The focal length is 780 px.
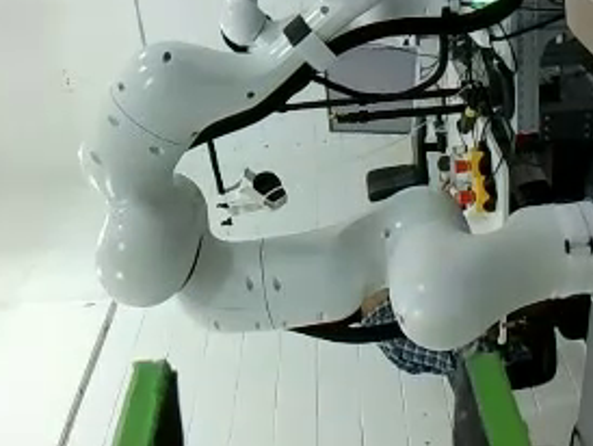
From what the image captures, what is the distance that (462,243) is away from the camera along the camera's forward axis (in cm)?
84.0

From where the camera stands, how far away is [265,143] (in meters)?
4.702

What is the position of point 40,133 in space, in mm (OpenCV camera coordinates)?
(-1694, -584, 4961)

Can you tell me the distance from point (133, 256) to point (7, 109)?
4.469 m

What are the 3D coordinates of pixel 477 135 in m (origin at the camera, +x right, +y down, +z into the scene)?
(0.520, -0.250, 2.201)

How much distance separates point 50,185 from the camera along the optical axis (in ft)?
16.749

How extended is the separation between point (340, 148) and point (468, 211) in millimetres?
2601

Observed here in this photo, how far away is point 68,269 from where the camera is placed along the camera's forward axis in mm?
4190

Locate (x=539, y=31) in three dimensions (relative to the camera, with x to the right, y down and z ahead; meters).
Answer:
(0.593, -0.461, 1.801)

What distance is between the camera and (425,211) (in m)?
0.898

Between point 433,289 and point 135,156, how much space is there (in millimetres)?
337

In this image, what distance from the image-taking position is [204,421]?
3.110m

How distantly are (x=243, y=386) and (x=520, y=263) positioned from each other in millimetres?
2570

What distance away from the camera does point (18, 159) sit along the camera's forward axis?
504.6 cm

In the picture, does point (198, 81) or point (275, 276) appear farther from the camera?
point (275, 276)

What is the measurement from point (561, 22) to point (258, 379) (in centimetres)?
205.4

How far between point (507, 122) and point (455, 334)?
1.313m

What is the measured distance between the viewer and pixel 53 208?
189.64 inches

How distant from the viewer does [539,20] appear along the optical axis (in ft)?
5.845
